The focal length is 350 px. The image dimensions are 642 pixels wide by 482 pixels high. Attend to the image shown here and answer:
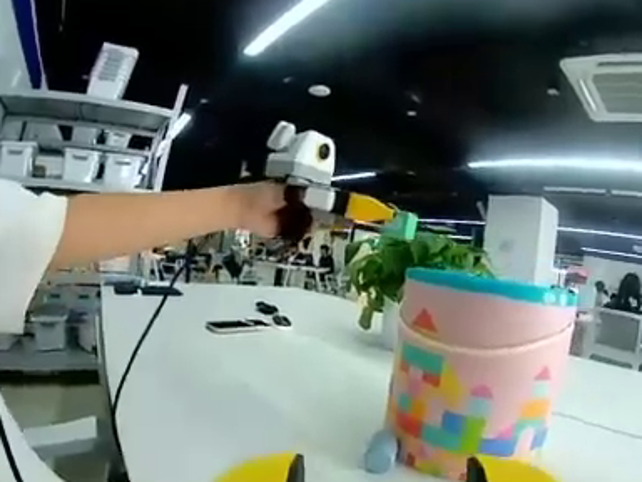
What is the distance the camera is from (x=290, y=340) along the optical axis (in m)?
0.804

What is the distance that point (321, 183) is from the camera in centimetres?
44.8

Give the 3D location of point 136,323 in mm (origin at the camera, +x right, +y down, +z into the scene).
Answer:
(-455, 179, 752)

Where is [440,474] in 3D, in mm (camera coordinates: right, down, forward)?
(112, 225, 271)

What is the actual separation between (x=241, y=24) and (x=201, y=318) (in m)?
2.619

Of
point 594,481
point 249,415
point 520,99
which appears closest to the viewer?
point 594,481

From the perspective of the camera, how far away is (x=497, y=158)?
158.20 inches

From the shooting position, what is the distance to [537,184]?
459.6 centimetres

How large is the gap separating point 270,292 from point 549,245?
15.462 ft

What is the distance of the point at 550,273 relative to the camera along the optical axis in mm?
4607

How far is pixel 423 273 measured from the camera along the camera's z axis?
32.9cm

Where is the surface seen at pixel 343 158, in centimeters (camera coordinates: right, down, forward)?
(32.5, -129.6, 537.2)

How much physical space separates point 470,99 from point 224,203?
323.1cm

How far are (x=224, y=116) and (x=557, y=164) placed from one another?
13.924 feet

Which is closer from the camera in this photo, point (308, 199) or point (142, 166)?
point (308, 199)

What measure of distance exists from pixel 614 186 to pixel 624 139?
1.704 metres

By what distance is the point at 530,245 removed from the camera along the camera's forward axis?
445.9cm

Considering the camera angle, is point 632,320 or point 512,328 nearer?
point 512,328

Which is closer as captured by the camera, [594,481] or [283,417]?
[594,481]

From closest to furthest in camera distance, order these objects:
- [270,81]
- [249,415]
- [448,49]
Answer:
[249,415]
[448,49]
[270,81]

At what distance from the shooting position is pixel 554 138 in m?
3.021

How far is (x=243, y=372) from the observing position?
0.542m

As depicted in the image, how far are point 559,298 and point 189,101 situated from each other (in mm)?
4588
